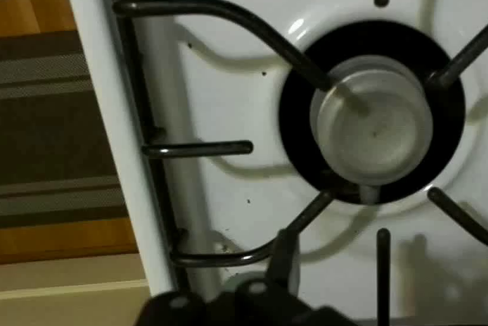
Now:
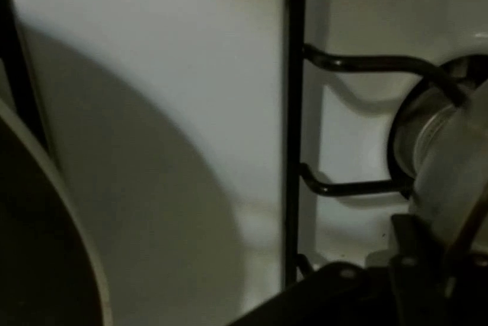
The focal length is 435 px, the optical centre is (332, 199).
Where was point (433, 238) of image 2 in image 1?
on the gripper
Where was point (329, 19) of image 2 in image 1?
out of view
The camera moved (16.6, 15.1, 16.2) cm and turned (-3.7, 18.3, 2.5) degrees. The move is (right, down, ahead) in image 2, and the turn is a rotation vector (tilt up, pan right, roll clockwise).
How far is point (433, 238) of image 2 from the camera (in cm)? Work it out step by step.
Same point in image 1: it moves with the camera, so can't triangulate
Depth ≈ 14.5 cm
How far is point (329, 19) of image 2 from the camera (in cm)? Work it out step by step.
Same point in image 1: out of view, so can't triangulate
Depth ≈ 18.9 cm
